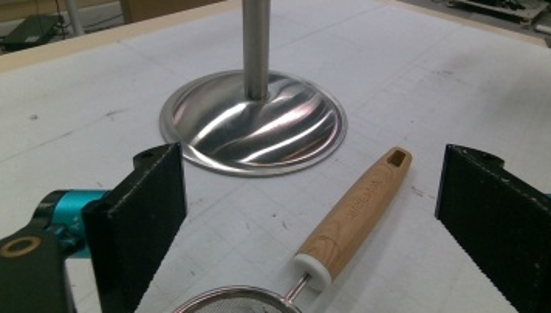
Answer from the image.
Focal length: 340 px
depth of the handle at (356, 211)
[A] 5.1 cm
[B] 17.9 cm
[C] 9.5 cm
B
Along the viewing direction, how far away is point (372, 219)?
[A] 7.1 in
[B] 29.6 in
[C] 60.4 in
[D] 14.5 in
A
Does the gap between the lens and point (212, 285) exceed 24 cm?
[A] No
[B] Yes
A
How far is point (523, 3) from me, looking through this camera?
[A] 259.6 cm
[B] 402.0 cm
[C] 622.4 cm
A
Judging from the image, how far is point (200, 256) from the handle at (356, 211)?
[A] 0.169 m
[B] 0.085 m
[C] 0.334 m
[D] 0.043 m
B
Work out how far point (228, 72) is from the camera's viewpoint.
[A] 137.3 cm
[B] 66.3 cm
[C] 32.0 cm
C
